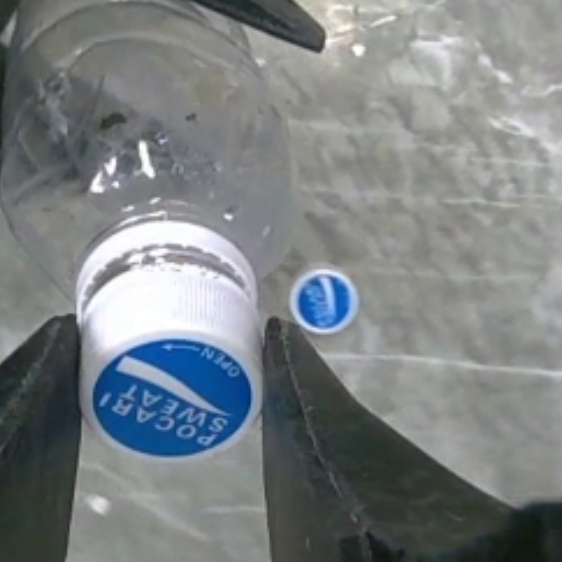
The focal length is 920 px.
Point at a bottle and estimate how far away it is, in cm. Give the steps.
Location: (147, 175)
Edges: (2, 205), (297, 216)
Size in the image = √((297 - 2)² + (216 - 205)²) = 295 px
Actual size ≈ 5.9 cm
Distance = focal length · actual size / size in the image = 920 · 5.9 / 295 = 18.4 cm
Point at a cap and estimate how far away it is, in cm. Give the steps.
Location: (168, 291)
Edges: (169, 221), (169, 458)
Size in the image = 458 - 221 = 237 px
Actual size ≈ 3.9 cm
Distance = focal length · actual size / size in the image = 920 · 3.9 / 237 = 15.1 cm
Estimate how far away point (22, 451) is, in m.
0.102
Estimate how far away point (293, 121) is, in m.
0.415
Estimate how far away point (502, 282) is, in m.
0.413
